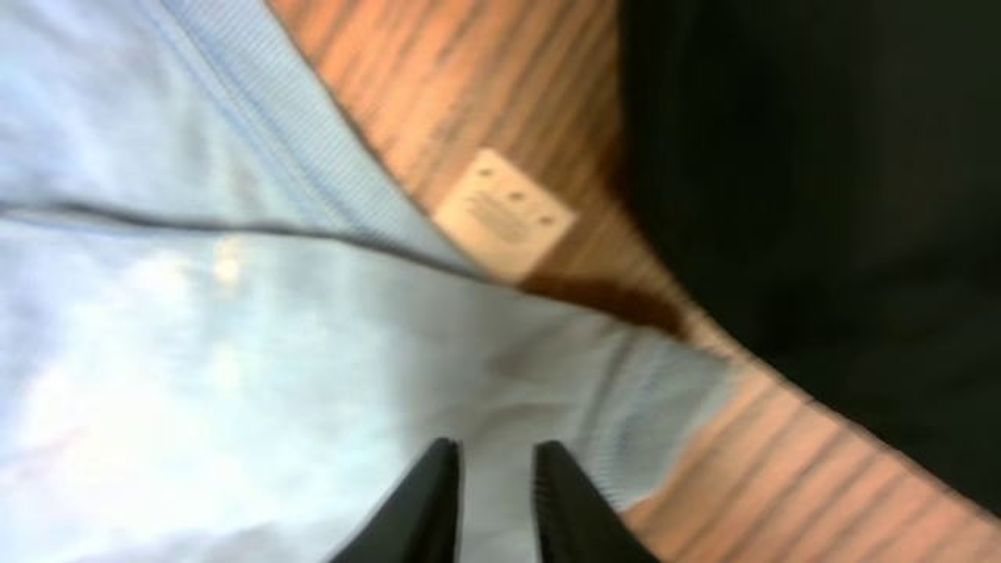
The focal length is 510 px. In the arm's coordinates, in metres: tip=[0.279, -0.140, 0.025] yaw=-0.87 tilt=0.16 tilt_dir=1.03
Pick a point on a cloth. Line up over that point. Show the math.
Cloth: at (258, 335)
Where the gripper would land: (503, 381)
Error right in the image ≈ -0.063 m
Error up in the image ≈ 0.010 m
Image right, in the arm's axes = (cos(yaw), sin(yaw)) = (cos(-0.87), sin(-0.87)) = (0.645, -0.764)
Image up, in the arm's axes = (-sin(yaw), cos(yaw)) = (0.764, 0.645)
Move = error right * image right + error up * image up = -0.063 * (0.645, -0.764) + 0.010 * (0.764, 0.645) = (-0.033, 0.055) m
New position = tip + move = (0.279, -0.140) + (-0.033, 0.055) = (0.246, -0.085) m
Length of the move = sqrt((-0.033)^2 + 0.055^2) = 0.064 m
Lined up before the move (within 0.02 m)? 0.064 >= 0.02, so no
